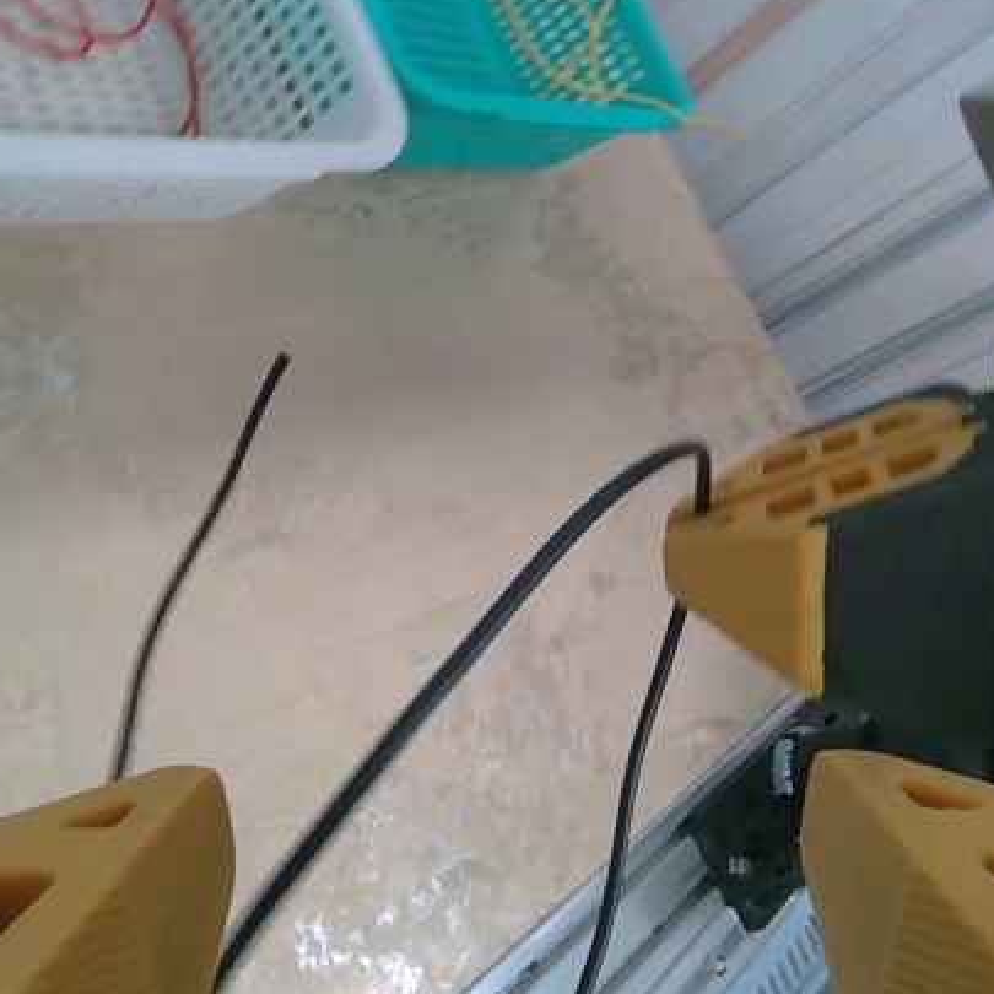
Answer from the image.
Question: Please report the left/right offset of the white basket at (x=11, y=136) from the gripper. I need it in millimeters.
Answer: Best guess: 160 millimeters left.

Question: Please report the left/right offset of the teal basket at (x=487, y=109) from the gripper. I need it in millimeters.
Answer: Best guess: 11 millimeters left.

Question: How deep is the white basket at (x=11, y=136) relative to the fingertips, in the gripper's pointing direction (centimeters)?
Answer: The white basket at (x=11, y=136) is 24.8 centimeters ahead.

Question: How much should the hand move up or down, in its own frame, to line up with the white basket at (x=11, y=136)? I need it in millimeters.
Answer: Shift 28 millimeters up.

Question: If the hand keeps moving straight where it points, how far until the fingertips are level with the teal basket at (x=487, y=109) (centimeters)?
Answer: Roughly 43.7 centimeters.

